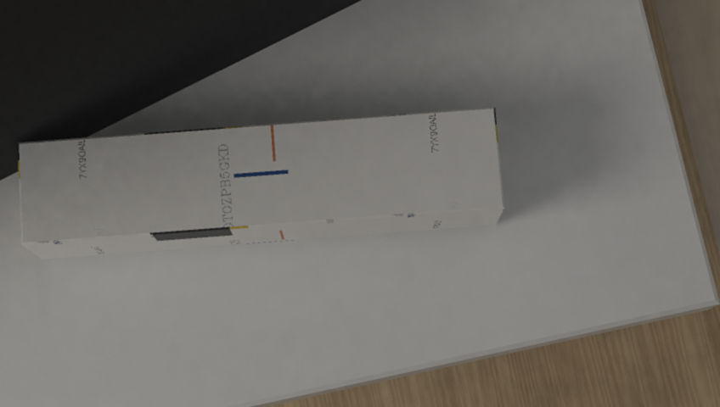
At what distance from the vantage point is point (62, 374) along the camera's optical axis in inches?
26.90

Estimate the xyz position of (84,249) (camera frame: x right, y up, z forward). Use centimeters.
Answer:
(-11.5, -1.9, 67.3)

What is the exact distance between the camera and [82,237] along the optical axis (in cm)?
64.8

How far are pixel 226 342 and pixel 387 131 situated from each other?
0.116 metres

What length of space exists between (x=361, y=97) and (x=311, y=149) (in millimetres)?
59

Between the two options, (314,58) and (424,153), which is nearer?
(424,153)

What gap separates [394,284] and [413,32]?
4.42 inches

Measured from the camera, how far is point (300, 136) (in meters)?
0.655

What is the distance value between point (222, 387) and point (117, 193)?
0.317ft

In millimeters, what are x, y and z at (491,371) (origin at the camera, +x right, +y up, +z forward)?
(115, -148, 1414)

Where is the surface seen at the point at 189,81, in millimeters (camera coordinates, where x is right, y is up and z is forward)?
(-74, 53, 699)

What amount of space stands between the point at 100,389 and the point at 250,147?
124 mm

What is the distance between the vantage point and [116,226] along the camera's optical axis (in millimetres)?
649

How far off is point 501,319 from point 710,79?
0.710m

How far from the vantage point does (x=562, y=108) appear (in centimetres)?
70.3

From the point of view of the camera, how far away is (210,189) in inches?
25.65

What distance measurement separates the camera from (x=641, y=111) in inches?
27.69

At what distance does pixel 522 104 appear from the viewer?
70.4 centimetres

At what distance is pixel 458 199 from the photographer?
65.1 cm
